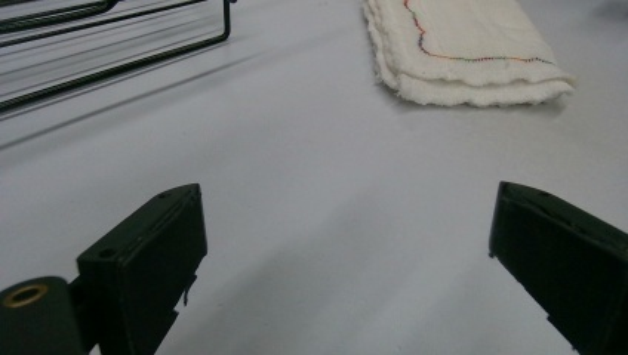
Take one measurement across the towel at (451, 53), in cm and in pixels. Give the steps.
Physical span ≈ 14.0 cm
Endpoints: (375, 53), (553, 53)
Span in the image = 553 - 375 = 178 px
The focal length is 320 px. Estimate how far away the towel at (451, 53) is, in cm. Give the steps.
Distance = focal length × physical span / span in the image = 320 × 14.0 / 178 = 25.2 cm
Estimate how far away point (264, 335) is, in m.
0.119
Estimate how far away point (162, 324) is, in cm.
7.0
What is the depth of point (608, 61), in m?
0.290
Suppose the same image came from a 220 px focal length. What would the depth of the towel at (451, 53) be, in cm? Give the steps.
Distance = focal length × physical span / span in the image = 220 × 14.0 / 178 = 17.3 cm
